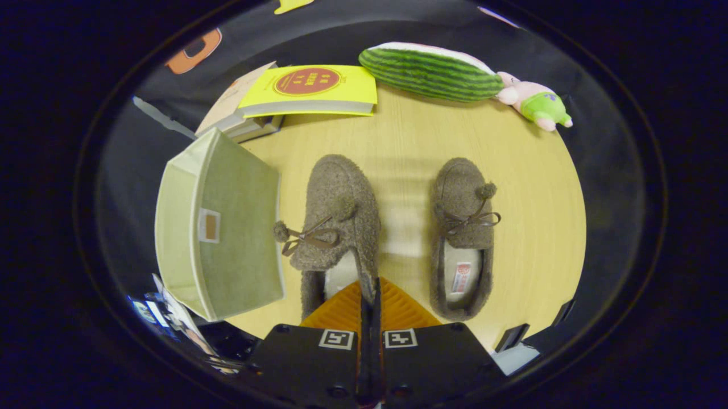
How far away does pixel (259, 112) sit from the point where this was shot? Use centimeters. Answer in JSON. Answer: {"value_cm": 26.3}
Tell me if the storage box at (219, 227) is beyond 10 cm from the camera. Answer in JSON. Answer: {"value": true}
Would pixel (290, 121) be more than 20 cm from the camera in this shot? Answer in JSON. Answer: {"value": true}
